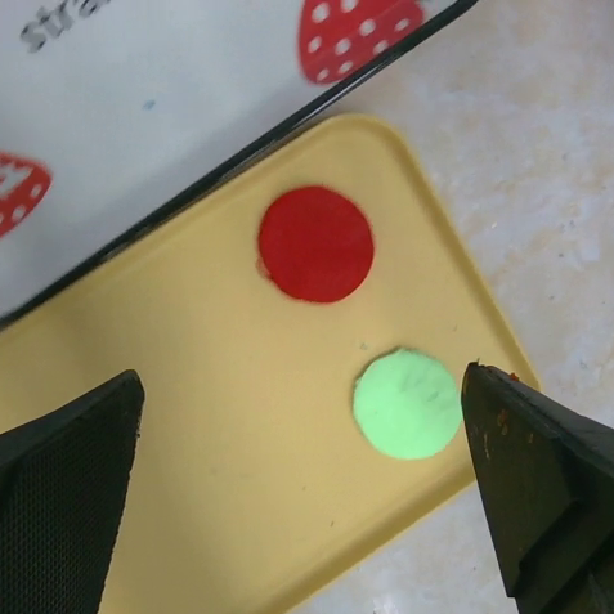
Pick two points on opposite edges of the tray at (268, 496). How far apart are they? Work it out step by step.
Actual span ≈ 22.3 cm
Edge pixels: (117, 256), (331, 578)
Span in the image = √((331 - 117)² + (578 - 256)²) = 387 px
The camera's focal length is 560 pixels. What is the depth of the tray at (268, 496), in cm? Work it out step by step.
Distance from the camera = focal length × actual span / span in the image = 560 × 22.3 / 387 = 32.3 cm
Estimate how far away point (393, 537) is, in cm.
32.8
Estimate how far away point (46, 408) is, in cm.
29.2
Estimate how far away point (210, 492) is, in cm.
31.3
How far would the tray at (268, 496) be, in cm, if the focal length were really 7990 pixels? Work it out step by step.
Distance from the camera = focal length × actual span / span in the image = 7990 × 22.3 / 387 = 460.4 cm
